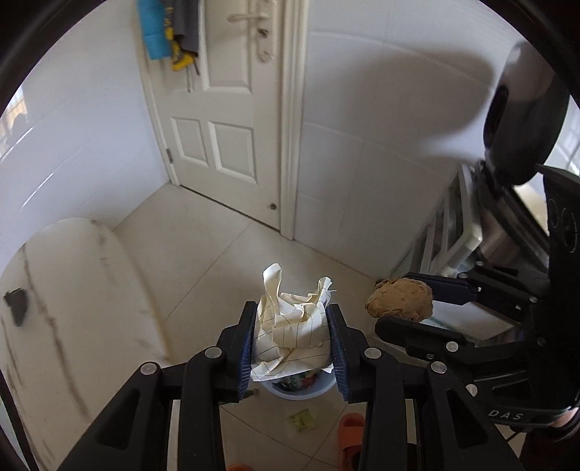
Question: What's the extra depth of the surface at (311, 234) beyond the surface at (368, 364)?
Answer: around 96.2 centimetres

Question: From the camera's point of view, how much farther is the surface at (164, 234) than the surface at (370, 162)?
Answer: around 51.0 centimetres

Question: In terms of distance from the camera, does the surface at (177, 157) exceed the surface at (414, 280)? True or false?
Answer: true

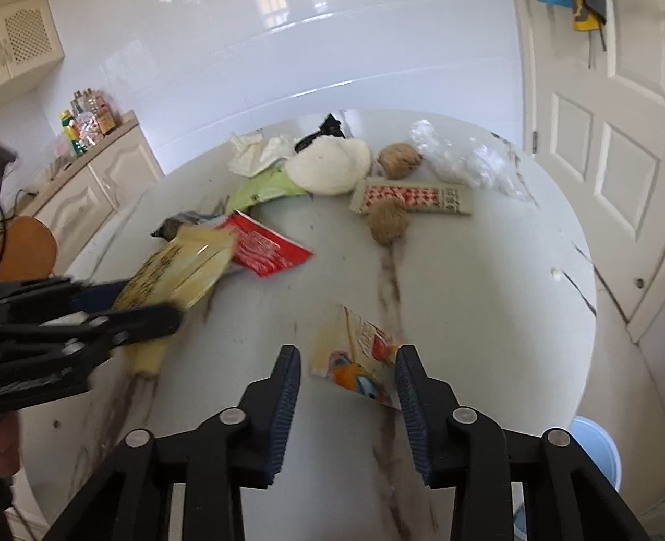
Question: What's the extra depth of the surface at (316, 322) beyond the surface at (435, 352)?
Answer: around 2.9 centimetres

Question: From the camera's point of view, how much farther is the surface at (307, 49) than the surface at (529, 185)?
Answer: around 84.8 centimetres

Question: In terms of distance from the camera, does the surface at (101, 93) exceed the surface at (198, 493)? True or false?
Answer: true

